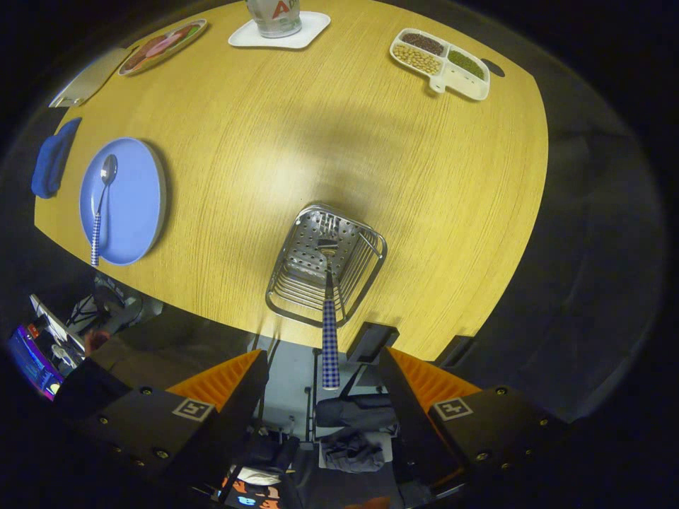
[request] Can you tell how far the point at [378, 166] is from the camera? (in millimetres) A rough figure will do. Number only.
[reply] 258
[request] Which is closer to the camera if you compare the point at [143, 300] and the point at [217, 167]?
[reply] point at [217, 167]
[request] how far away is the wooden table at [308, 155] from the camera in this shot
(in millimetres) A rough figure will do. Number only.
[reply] 246
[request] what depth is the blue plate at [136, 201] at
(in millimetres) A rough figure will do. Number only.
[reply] 227
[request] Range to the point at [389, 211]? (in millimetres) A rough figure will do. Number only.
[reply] 278
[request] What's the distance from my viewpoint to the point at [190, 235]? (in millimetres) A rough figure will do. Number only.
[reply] 262
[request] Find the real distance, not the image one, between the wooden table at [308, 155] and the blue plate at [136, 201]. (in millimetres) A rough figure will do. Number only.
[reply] 257
